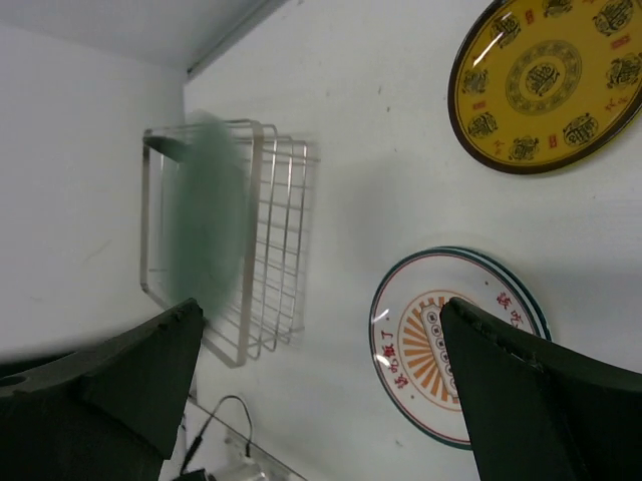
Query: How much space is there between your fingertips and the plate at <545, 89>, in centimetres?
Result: 26.3 centimetres
